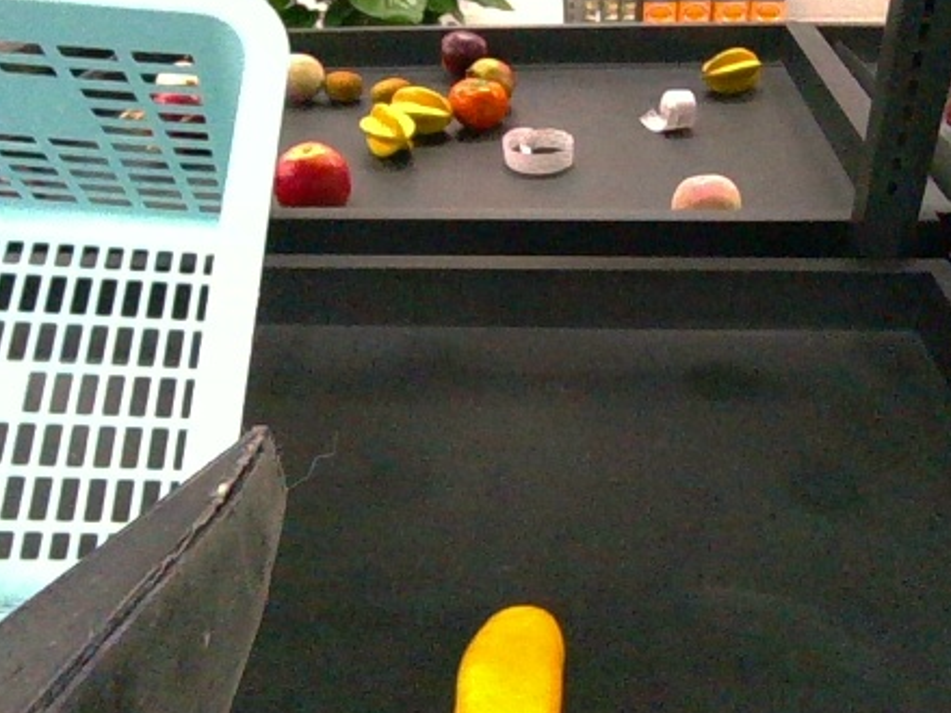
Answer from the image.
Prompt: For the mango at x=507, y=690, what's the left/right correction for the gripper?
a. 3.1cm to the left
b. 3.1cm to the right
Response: a

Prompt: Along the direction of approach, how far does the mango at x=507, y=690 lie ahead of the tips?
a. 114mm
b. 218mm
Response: b

